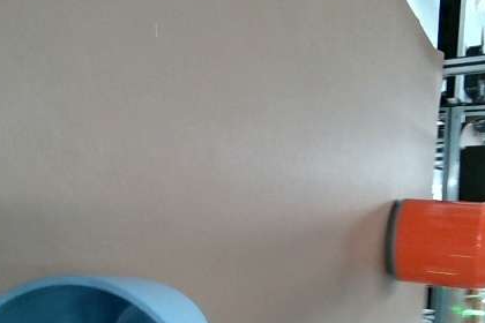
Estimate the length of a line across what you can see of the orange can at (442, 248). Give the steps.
True size: about 17.2 cm
Edges: (440, 285), (445, 201)
Size in pixels = sqrt((445 - 440)^2 + (285 - 201)^2) = 84 px
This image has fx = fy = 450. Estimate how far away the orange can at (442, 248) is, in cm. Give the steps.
Depth = focal length * true size / size in pixels = 450 * 17.2 / 84 = 92.1 cm
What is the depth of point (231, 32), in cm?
40.3
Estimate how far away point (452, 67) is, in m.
1.311
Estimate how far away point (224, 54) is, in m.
0.397
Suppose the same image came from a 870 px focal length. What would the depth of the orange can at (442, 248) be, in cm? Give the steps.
Depth = focal length * true size / size in pixels = 870 * 17.2 / 84 = 178.1 cm
